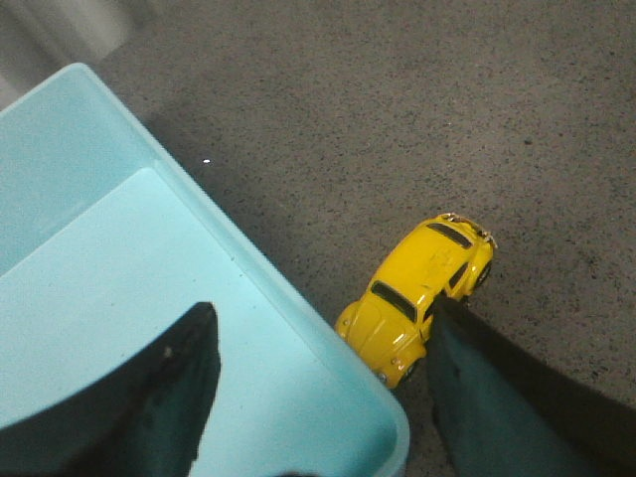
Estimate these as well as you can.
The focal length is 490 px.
- blue box position in the image: (148, 298)
- yellow beetle (x, y): (416, 298)
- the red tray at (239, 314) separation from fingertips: No red tray in this image
